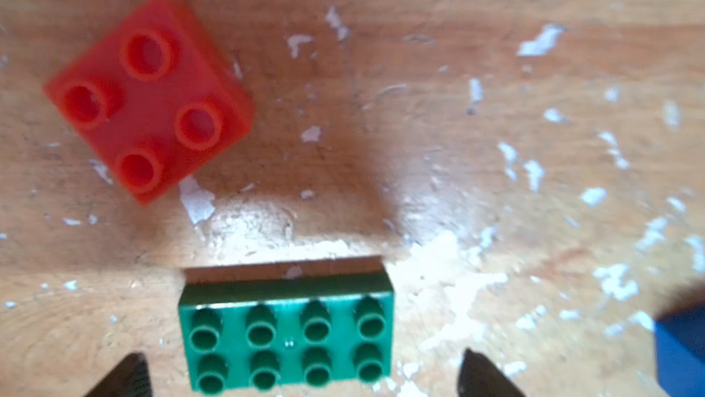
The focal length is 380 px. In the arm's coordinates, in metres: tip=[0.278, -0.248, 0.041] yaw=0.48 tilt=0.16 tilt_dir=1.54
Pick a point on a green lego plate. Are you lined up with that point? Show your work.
Green lego plate: at (306, 330)
Where the gripper would land: (294, 319)
Error right in the image ≈ 0.004 m
Error up in the image ≈ -0.002 m
Image right, in the arm's axes = (cos(yaw), sin(yaw)) = (cos(0.48), sin(0.48)) = (0.887, 0.462)
Image up, in the arm's axes = (-sin(yaw), cos(yaw)) = (-0.462, 0.887)
Move = error right × image right + error up × image up = 0.004 × (0.887, 0.462) + (-0.002) × (-0.462, 0.887) = (0.004, 0.000) m
Target = tip + move = (0.278, -0.248) + (0.004, 0.000) = (0.282, -0.248) m
Distance to move = √(0.004² + 0.000²) = 0.004 m
Lined up (within 0.02 m)? 0.004 < 0.02, so yes
